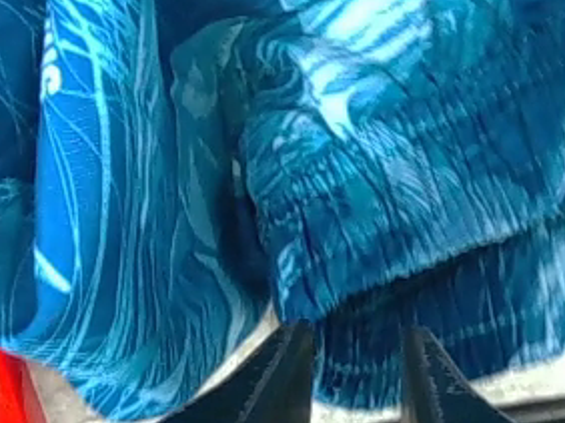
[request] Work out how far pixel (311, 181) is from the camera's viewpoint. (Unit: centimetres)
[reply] 17.2 centimetres
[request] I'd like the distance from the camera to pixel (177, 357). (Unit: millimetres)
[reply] 150 millimetres
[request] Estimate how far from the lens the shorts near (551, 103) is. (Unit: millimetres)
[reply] 164 millimetres
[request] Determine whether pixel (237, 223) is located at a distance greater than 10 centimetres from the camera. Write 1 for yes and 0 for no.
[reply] 1
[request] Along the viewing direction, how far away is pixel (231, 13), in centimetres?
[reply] 17.4 centimetres
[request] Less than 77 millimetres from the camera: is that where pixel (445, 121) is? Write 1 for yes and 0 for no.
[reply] 0
